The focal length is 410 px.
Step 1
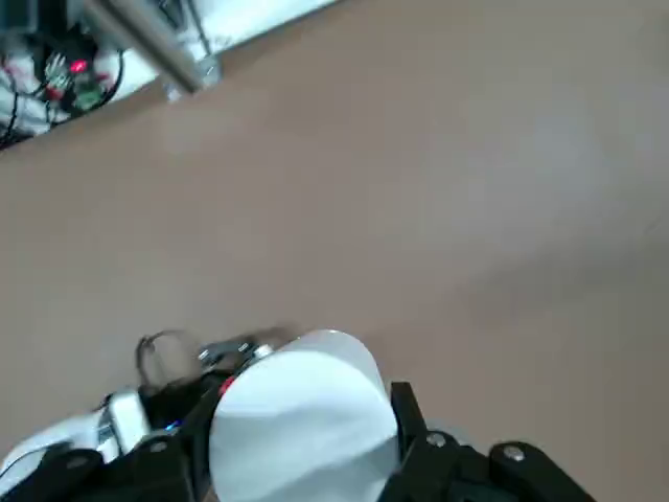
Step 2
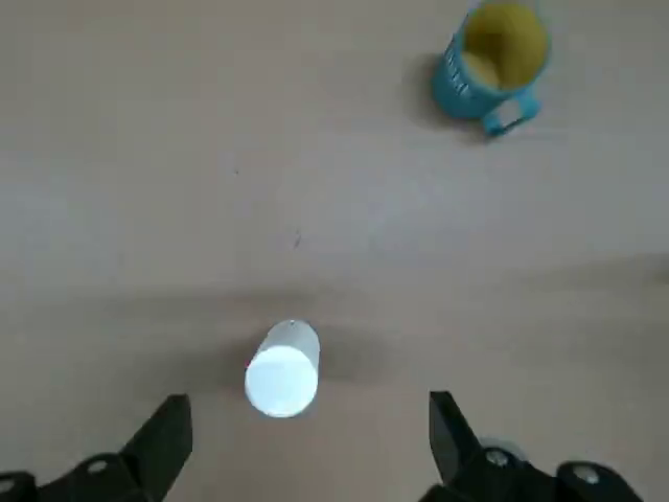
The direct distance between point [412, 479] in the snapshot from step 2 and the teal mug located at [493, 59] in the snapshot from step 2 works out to 471 millimeters.
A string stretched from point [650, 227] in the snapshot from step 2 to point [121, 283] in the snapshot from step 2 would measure 610 millimeters.
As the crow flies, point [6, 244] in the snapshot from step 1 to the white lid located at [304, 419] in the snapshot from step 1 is 638 millimeters.
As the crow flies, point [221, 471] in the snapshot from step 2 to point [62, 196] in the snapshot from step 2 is 359 millimeters.
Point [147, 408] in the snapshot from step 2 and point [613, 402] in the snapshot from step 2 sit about 538 millimeters from each other.
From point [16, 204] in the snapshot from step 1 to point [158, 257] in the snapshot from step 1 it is 227 millimeters.
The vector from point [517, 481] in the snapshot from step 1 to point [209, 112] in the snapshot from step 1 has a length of 556 millimeters.
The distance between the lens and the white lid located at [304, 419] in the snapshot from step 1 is 117 millimeters.
